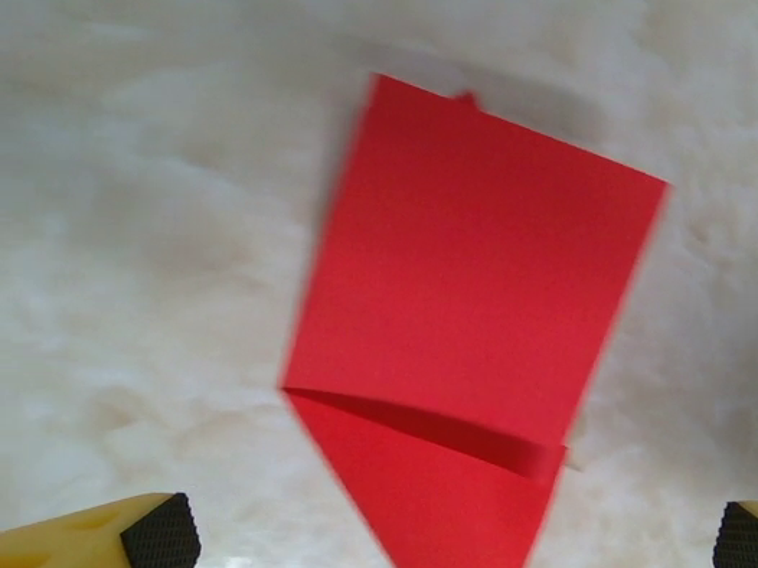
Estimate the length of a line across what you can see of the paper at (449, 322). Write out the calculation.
Actual size ≈ 14.2 cm
Opposite edges: (371, 530), (522, 128)
Apparent size = √((522 - 371)² + (530 - 128)²) = 429 px
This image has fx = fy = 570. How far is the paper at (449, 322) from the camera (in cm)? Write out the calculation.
Distance = focal length · actual size / apparent size = 570 · 14.2 / 429 = 18.9 cm
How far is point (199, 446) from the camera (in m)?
0.174
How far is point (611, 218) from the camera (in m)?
0.177
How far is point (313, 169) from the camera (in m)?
0.178
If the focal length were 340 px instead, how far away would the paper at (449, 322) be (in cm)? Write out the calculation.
Distance = focal length · actual size / apparent size = 340 · 14.2 / 429 = 11.3 cm
